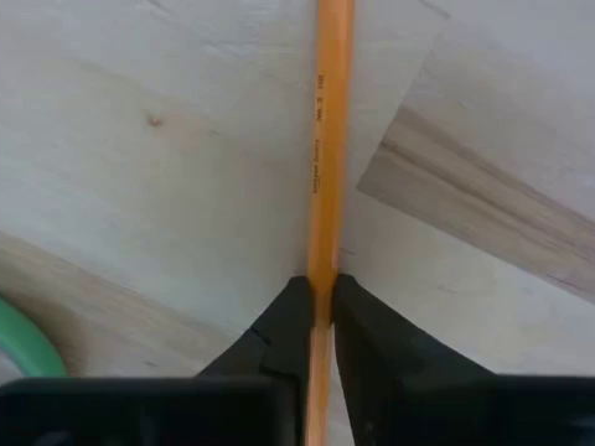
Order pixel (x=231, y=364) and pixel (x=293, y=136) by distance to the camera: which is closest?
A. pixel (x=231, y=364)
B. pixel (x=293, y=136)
A

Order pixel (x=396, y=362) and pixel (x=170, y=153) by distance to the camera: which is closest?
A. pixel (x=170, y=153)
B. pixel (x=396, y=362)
B

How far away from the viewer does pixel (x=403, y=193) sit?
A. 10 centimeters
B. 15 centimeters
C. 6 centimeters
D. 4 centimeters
A

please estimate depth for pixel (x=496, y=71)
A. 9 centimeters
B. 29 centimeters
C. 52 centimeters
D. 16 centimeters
A

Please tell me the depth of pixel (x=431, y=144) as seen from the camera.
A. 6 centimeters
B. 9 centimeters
B

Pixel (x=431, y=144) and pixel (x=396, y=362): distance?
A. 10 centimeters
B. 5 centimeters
B

